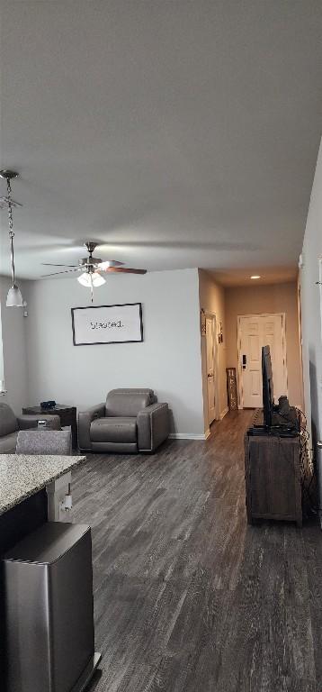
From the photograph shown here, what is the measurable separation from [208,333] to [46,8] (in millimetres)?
6351

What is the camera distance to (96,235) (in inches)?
179

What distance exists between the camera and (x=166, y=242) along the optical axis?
5004mm

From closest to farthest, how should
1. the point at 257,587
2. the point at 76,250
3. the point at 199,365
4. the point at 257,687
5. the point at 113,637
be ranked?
the point at 257,687 < the point at 113,637 < the point at 257,587 < the point at 76,250 < the point at 199,365

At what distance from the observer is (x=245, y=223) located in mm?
4340

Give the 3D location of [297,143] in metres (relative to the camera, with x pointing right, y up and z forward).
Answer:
(0.78, 1.15, 2.63)

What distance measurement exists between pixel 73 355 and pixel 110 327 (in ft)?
2.64

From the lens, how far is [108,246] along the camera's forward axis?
5086 millimetres

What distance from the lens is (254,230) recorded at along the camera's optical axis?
15.1ft

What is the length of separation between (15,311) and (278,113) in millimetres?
5903

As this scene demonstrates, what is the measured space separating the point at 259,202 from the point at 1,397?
494cm

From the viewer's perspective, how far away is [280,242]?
525 cm

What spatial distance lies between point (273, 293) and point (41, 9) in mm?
8540

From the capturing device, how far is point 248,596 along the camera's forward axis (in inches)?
104

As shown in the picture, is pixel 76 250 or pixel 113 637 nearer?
pixel 113 637

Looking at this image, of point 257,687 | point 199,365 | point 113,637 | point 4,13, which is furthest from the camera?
point 199,365

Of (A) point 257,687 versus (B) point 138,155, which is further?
(B) point 138,155

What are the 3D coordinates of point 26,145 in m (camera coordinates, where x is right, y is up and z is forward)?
(-0.74, 1.10, 2.52)

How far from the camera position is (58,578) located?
181 cm

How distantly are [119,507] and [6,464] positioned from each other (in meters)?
1.85

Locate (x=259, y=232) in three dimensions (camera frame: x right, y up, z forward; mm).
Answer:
(1004, 1160, 4695)

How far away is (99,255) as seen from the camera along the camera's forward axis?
5.62 m
